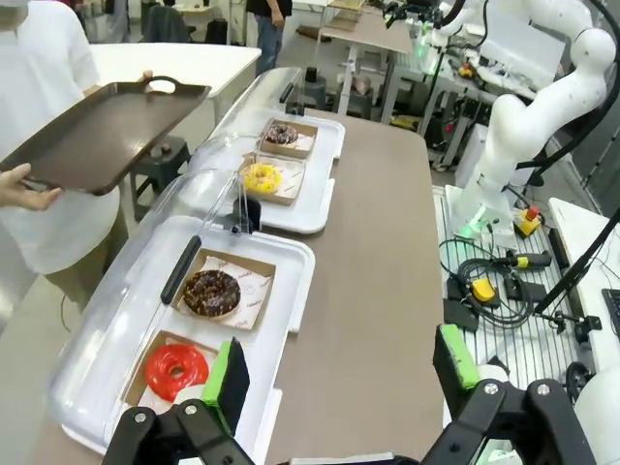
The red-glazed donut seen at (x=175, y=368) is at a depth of 453 mm.
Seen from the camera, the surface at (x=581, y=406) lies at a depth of 308 mm.
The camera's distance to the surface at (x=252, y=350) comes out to 512 mm.
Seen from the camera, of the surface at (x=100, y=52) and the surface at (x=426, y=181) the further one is the surface at (x=100, y=52).
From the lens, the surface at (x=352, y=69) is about 2255 mm away.
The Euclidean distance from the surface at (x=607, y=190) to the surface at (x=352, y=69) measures 2748 mm.
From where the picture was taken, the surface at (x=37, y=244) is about 650 mm away.
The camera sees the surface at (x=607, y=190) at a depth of 2519 mm.
